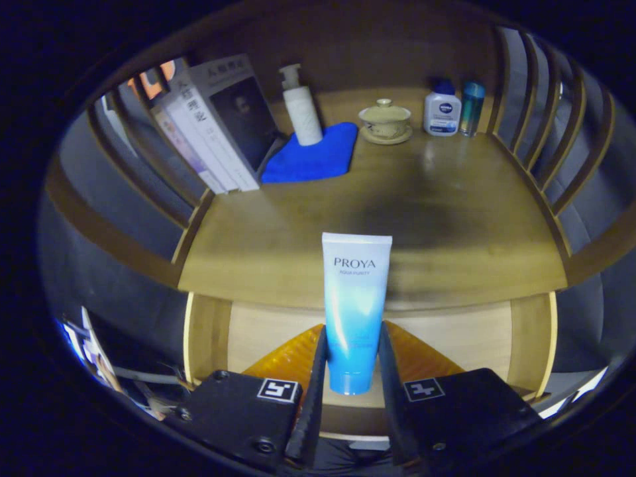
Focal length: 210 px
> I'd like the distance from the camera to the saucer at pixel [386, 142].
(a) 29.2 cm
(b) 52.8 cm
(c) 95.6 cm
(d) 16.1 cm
(a) 29.2 cm
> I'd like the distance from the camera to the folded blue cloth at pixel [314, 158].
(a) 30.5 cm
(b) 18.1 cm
(a) 30.5 cm
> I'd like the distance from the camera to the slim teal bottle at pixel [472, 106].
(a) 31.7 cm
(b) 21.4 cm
(b) 21.4 cm
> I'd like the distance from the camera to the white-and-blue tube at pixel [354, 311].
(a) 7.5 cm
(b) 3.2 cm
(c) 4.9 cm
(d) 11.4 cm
(d) 11.4 cm
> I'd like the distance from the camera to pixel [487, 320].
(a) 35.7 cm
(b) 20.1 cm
(b) 20.1 cm
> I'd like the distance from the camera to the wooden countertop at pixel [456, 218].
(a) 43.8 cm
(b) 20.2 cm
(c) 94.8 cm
(b) 20.2 cm
